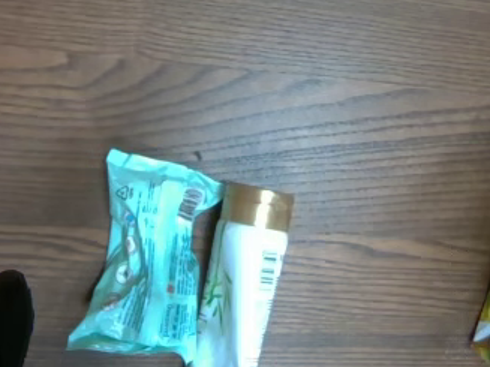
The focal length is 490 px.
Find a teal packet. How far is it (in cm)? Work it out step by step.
Location: (138, 321)
Endpoints: (129, 353), (170, 164)
Size in pixels = sqrt((170 - 129)^2 + (353 - 164)^2) = 193 px
Actual size ≈ 12.3 cm
Depth = focal length * actual size / size in pixels = 490 * 12.3 / 193 = 31.2 cm
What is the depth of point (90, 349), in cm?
32.7
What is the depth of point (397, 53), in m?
0.394
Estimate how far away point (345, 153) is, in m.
0.376
